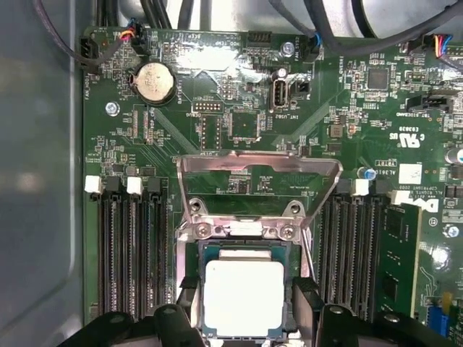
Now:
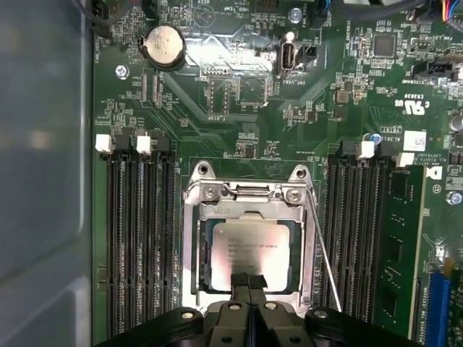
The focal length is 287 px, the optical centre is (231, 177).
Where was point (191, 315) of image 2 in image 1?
on the gripper
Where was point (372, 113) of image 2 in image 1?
[366, 146]
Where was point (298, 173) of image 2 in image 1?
[292, 208]
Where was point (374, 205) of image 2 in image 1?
[369, 240]
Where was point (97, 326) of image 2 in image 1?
out of view
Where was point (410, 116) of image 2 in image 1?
[405, 149]
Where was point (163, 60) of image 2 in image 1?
[154, 97]
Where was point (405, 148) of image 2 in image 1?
[401, 181]
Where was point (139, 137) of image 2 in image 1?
[129, 178]
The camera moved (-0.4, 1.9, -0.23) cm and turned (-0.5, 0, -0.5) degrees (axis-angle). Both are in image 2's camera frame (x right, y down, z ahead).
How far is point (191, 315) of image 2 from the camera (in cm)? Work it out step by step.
In image 1: it moves with the camera, so can't triangulate
Depth ≈ 10.7 cm
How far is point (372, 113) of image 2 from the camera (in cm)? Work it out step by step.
In image 1: (366, 146)
Lens distortion: small
With the camera's turn undone = (366, 146) rotated by (0.5, 0, 0.5) degrees = (366, 145)
Shift in y = 145 - 113 = 32 px
Pixels from centre = 145 - 177 = -32 px
Depth = (focal length * move down - pixels from centre * move ahead) / shift = (287 * 1.9 - (-32) * (-0.23)) / 32 = (545.3 - 7.36) / 32 = 537.94 / 32 = 16.8 cm
